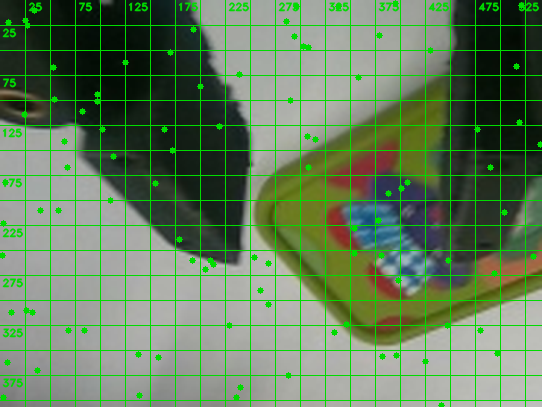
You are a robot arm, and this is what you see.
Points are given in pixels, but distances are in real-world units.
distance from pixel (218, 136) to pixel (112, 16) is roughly 0.022m
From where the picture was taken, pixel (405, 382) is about 0.255m away.
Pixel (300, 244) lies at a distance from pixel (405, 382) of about 0.085m.
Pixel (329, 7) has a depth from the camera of 0.182m.
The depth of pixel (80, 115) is 0.078m.
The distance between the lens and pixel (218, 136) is 0.097m.
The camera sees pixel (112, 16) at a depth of 0.084m.
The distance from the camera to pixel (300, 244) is 0.215m.
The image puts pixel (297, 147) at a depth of 0.210m.
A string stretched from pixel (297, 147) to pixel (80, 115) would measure 0.136m.
